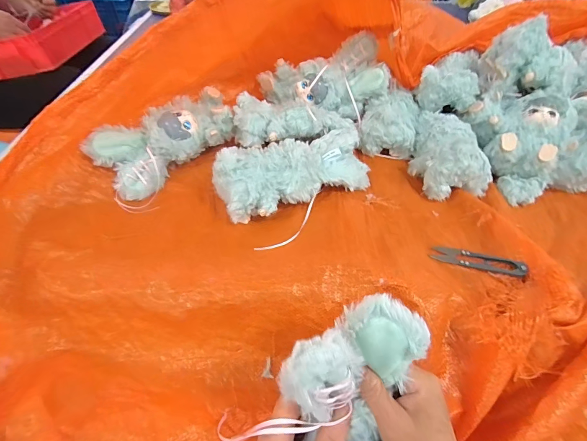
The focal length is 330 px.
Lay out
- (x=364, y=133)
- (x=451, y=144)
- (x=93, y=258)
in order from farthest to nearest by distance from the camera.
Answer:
(x=364, y=133) → (x=451, y=144) → (x=93, y=258)

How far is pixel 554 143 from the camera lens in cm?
47.2

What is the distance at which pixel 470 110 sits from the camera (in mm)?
540

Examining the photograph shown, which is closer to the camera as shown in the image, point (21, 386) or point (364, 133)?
point (21, 386)

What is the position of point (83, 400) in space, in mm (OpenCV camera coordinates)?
(-195, 167, 307)

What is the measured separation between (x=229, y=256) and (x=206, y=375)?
134 mm

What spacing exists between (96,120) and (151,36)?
0.134m

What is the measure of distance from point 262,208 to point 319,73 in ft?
0.927

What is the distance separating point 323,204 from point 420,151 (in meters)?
0.198

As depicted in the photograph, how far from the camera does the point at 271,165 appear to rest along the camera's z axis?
43.5cm

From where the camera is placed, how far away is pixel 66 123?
0.422m

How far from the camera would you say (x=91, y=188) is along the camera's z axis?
45.4cm

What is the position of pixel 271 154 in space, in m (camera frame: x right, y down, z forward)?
(-0.030, -0.090, 0.450)

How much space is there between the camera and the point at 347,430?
252 millimetres

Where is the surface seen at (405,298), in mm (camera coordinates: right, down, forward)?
(122, 84, 357)

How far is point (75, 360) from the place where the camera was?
34.7 cm

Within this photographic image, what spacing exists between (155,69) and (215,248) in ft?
0.894

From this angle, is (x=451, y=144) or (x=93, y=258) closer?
(x=93, y=258)

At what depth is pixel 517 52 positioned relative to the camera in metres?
0.495

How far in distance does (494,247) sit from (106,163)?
526 millimetres

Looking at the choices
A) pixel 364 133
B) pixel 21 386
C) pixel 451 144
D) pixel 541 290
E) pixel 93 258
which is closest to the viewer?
pixel 21 386

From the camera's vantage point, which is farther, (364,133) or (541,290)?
(364,133)

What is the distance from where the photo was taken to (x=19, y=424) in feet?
0.868
